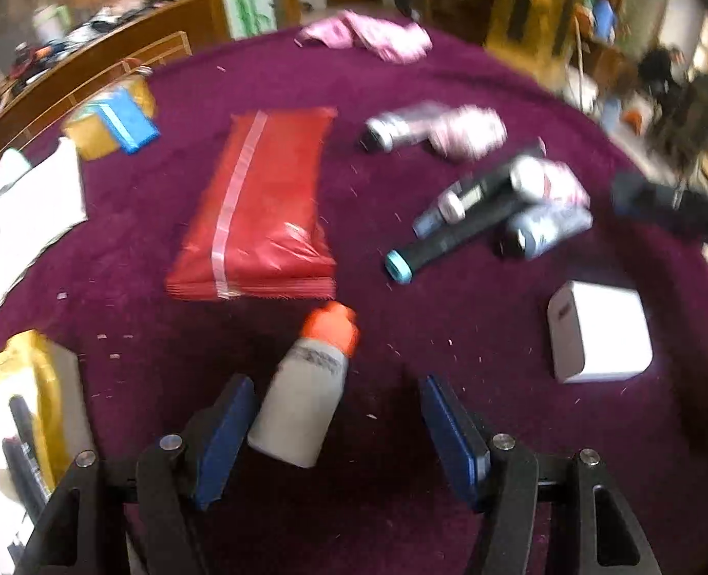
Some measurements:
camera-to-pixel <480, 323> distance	6 inches
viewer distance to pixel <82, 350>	5 inches
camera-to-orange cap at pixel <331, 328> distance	5 inches
